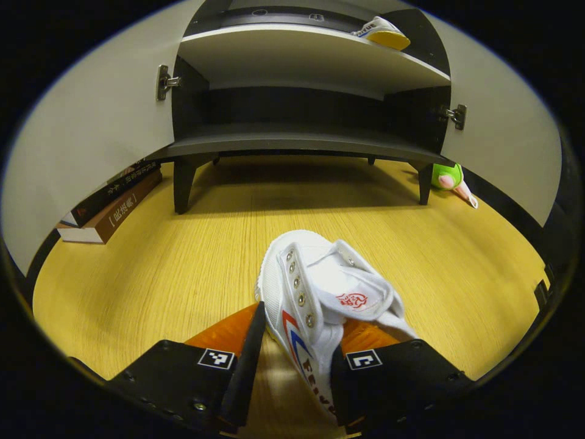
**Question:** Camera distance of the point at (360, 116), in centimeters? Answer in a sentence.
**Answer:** The point at (360, 116) sits 43.7 cm from the camera.

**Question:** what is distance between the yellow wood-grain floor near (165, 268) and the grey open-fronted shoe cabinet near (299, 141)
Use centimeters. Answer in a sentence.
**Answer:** As the crow flies, the yellow wood-grain floor near (165, 268) to the grey open-fronted shoe cabinet near (299, 141) is 23.9 cm.

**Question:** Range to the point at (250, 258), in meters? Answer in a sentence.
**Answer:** Relative to the camera, the point at (250, 258) sits at a depth of 0.218 m.

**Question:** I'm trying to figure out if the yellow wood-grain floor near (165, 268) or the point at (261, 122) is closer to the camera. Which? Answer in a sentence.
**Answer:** Measured from the camera, the closer of the yellow wood-grain floor near (165, 268) and the point at (261, 122) is the yellow wood-grain floor near (165, 268).

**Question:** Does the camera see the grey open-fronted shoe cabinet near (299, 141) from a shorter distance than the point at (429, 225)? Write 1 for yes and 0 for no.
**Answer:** 1

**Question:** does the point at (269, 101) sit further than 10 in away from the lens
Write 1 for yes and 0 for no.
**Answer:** 1

